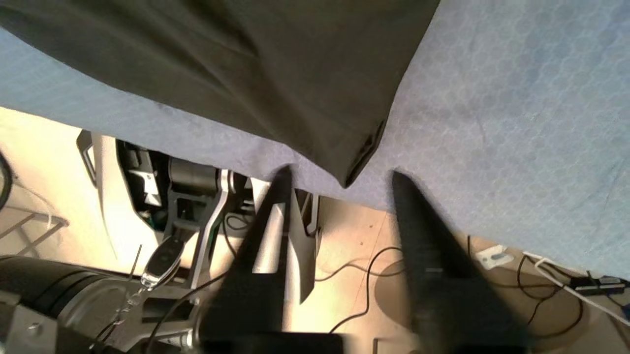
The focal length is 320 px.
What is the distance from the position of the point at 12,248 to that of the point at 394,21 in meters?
1.794

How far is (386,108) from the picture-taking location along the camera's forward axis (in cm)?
17.4

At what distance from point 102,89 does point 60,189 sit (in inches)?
52.46

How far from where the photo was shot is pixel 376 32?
15.5 centimetres

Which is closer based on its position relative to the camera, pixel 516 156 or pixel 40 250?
pixel 516 156

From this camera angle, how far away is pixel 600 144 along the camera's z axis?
160mm

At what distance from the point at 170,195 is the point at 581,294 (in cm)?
105.3

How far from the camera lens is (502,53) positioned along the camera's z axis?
0.485 ft

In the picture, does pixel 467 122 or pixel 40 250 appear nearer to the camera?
pixel 467 122

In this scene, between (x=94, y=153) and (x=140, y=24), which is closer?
(x=140, y=24)

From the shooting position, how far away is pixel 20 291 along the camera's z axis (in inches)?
14.15

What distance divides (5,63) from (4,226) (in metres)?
1.556

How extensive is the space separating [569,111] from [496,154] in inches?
1.50

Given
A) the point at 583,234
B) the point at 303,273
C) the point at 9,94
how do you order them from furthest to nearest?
1. the point at 303,273
2. the point at 9,94
3. the point at 583,234

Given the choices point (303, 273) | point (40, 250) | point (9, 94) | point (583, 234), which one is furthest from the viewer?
point (40, 250)

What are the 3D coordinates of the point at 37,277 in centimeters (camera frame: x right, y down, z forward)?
(-34.1, 12.1, 38.0)

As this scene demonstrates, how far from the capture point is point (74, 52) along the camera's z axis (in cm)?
20.4

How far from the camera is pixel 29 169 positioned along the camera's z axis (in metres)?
1.237

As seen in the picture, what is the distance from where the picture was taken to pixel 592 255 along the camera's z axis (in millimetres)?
205

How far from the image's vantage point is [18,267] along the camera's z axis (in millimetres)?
391

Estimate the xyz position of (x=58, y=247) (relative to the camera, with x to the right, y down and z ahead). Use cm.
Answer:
(-113.9, 30.4, 137.6)

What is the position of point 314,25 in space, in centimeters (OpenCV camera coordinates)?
(-0.1, -7.7, 16.0)

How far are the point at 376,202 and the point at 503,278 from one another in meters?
0.810
